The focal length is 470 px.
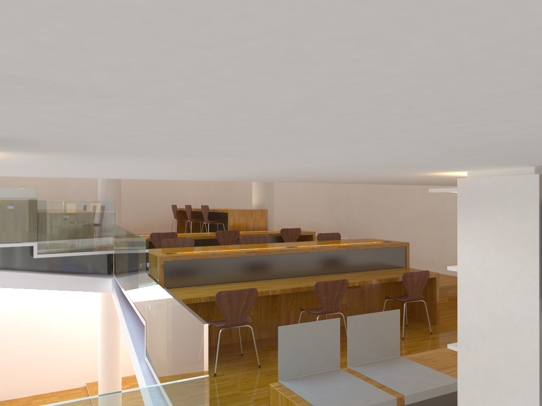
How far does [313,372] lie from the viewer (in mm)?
2962

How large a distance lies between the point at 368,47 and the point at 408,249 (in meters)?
5.83

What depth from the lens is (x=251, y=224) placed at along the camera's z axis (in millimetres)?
8398

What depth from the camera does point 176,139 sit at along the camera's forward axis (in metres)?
0.93

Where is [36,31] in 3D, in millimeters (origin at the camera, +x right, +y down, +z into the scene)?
(-171, -125, 342)

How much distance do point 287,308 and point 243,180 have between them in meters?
2.72

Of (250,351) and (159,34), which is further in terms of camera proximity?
(250,351)

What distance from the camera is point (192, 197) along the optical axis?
11681 millimetres

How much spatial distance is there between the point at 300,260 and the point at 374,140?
4.30 m

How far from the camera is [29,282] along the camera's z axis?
21.7 feet

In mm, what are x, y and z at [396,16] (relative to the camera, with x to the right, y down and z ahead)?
(84, -125, 315)

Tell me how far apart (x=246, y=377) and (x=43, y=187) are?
317 inches

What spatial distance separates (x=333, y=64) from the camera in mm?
426

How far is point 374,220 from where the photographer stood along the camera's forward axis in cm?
863

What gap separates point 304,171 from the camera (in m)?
1.86

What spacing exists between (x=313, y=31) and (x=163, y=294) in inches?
135

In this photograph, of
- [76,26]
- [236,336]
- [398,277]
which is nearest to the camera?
[76,26]

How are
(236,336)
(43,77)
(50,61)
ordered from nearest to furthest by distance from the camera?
1. (50,61)
2. (43,77)
3. (236,336)

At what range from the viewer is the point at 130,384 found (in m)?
10.5

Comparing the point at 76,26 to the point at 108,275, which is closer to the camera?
the point at 76,26

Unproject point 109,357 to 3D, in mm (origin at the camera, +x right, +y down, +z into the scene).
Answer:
(-3076, 2935, 8930)

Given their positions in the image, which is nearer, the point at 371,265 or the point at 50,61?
the point at 50,61

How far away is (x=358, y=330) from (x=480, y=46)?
2.95 metres
